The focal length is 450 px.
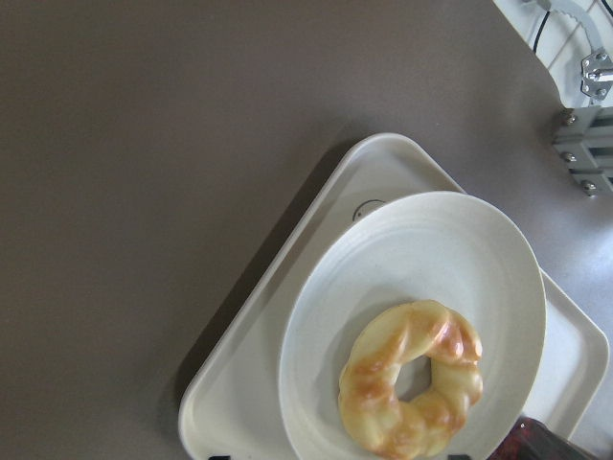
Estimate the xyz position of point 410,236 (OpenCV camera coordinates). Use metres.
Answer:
(0.058, 0.002, 0.250)

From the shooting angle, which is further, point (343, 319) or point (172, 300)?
point (343, 319)

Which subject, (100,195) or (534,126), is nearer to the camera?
(100,195)

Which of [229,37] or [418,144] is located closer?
[229,37]

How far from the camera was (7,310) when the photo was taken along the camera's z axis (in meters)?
0.17

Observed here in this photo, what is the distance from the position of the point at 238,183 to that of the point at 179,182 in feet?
0.09

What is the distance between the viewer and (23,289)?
0.18 m

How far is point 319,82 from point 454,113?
0.09 meters

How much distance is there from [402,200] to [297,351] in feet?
0.31

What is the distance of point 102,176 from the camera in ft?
0.60

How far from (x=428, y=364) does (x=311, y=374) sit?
0.265 ft

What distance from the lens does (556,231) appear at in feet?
0.97

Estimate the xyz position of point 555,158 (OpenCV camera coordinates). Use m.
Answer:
(0.165, -0.049, 0.296)

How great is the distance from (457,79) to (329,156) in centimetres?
9.4

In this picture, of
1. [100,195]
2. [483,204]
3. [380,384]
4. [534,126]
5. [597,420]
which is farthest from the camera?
[597,420]

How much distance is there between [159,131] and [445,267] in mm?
174

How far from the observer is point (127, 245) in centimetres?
19.1

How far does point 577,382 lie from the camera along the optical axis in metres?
0.34

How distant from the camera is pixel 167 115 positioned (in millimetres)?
193

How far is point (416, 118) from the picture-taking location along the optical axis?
24.5 cm

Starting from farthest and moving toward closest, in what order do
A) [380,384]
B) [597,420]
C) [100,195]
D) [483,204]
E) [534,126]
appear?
[597,420], [534,126], [483,204], [380,384], [100,195]

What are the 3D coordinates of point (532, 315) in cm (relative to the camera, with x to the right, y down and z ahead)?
(14.2, 5.2, 28.1)

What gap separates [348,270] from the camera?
23.3 centimetres
